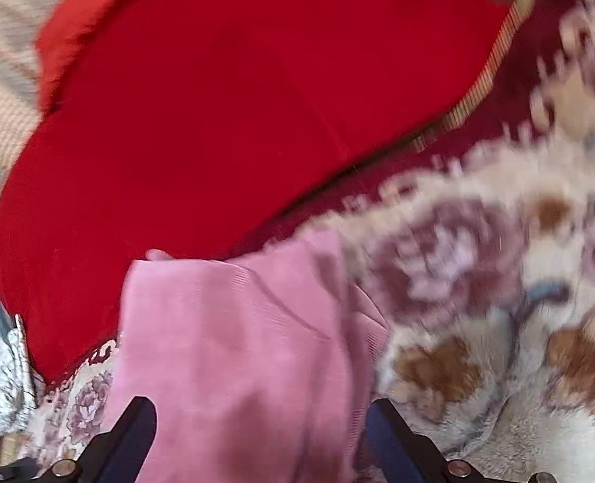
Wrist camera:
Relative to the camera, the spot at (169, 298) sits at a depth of 224 mm.
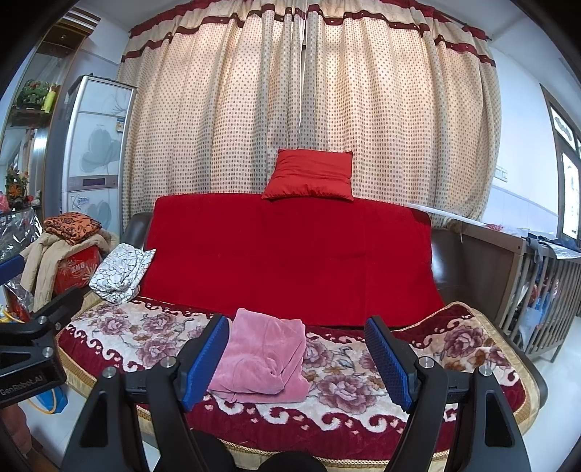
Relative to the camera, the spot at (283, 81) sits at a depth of 976 mm.
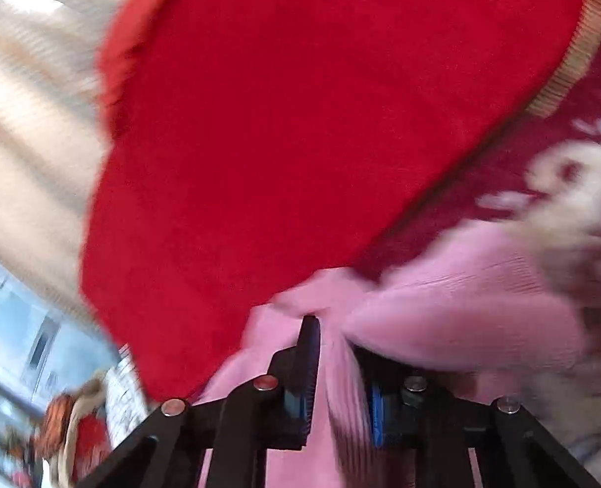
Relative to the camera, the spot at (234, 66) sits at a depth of 339 mm.
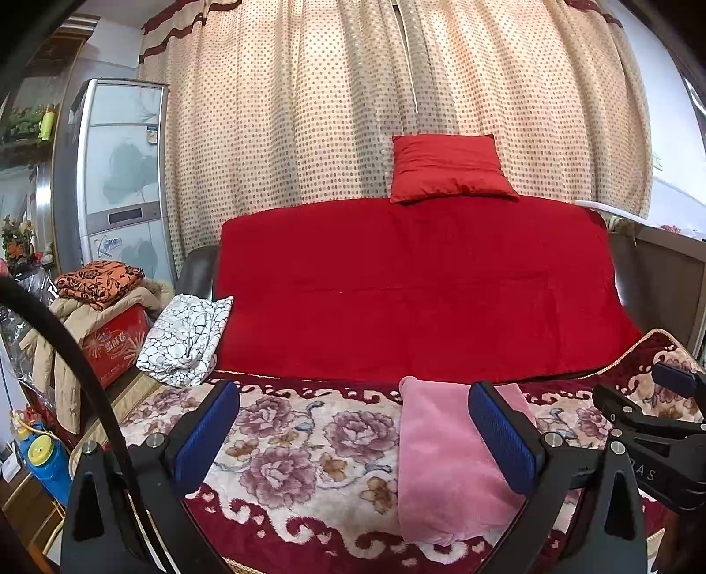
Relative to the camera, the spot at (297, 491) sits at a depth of 340 mm.
